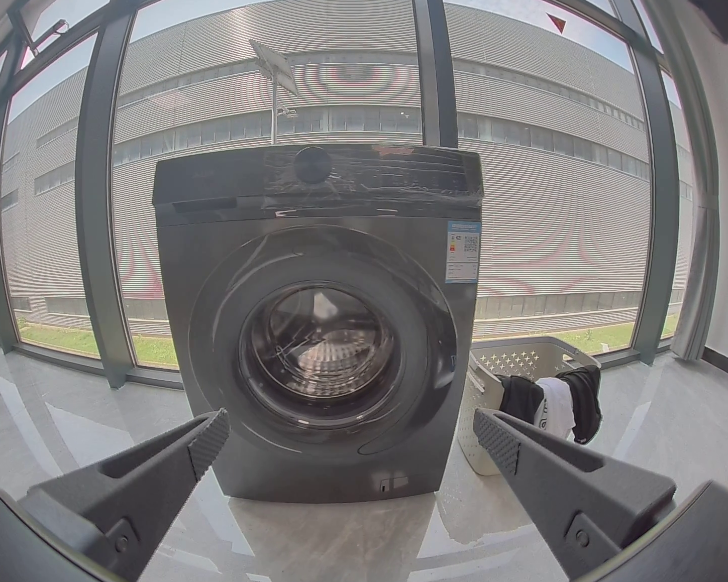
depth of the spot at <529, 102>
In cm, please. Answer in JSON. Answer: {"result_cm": 85.4}
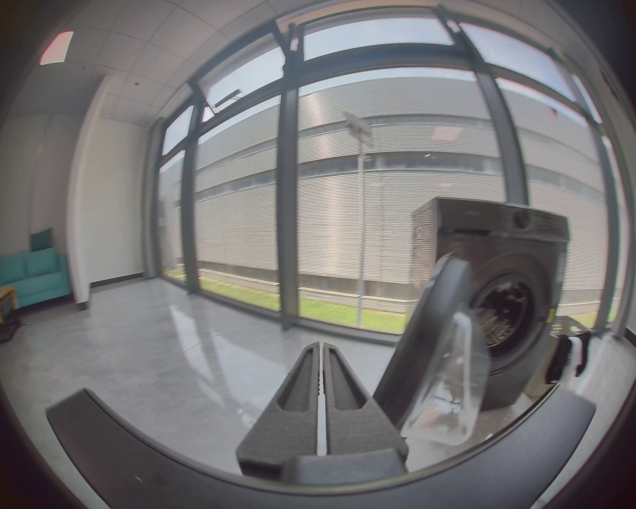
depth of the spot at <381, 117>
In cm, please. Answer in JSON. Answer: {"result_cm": 91.8}
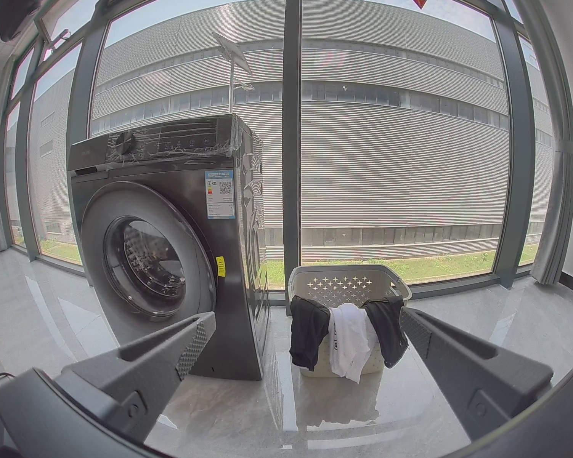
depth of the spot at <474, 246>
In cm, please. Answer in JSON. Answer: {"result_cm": 94.4}
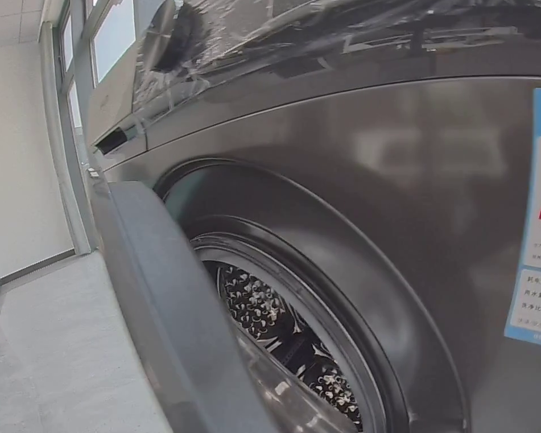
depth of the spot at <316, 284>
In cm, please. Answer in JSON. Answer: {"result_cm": 20.1}
